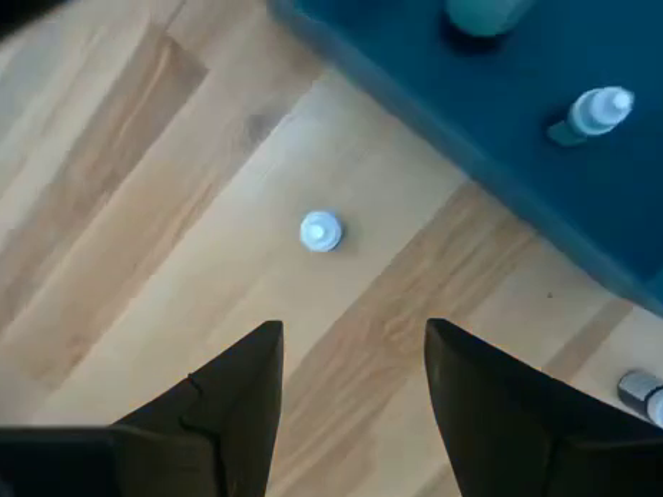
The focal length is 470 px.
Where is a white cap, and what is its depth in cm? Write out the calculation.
Location: (322, 231)
Edge pixels: (322, 211), (322, 251)
Apparent size = 251 - 211 = 40 px
Physical size: about 1.8 cm
Distance from the camera = focal length * physical size / apparent size = 470 * 1.8 / 40 = 21.1 cm
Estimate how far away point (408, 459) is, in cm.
24.2
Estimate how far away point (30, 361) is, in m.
0.26
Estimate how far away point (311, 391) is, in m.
0.24
